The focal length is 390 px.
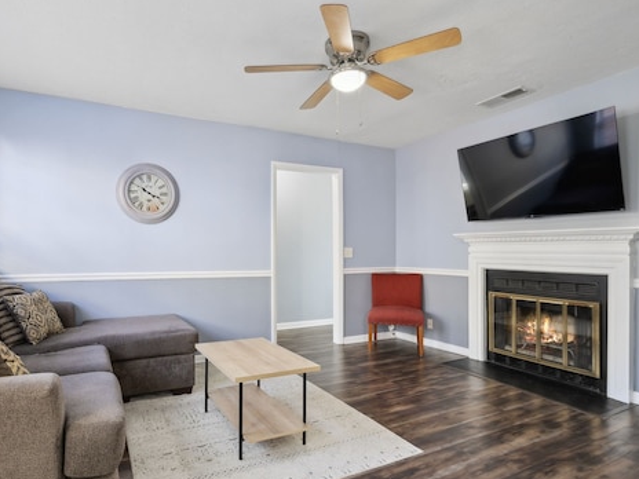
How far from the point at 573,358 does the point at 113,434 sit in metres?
3.67

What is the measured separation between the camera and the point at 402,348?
4.66 metres

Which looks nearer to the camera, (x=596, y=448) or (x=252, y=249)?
(x=596, y=448)

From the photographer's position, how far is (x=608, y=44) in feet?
9.40

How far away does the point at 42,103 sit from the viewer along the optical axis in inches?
130

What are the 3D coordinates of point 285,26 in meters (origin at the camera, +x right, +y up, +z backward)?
(-0.22, 1.31, -2.43)

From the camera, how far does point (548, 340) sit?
3.73 meters

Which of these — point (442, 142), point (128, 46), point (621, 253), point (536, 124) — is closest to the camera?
point (128, 46)

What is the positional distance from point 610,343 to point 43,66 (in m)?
4.91

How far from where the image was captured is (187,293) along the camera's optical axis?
3.94 meters

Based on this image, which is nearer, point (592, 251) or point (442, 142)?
point (592, 251)

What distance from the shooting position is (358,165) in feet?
16.8

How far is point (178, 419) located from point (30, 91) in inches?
122

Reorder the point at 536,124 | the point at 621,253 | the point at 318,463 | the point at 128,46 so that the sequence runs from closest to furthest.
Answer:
the point at 318,463 < the point at 128,46 < the point at 621,253 < the point at 536,124

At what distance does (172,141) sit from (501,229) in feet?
11.5

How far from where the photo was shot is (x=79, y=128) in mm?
3453

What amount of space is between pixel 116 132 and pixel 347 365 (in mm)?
3253

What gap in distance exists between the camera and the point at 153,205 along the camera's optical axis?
3775 millimetres

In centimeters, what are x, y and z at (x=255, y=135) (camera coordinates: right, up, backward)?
(-74, 117, -438)

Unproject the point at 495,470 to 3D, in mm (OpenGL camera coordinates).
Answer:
(918, -1226, -2118)

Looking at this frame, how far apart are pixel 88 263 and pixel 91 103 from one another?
4.98 feet

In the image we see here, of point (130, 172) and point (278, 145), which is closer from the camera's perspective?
point (130, 172)

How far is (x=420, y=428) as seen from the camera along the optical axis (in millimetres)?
2561
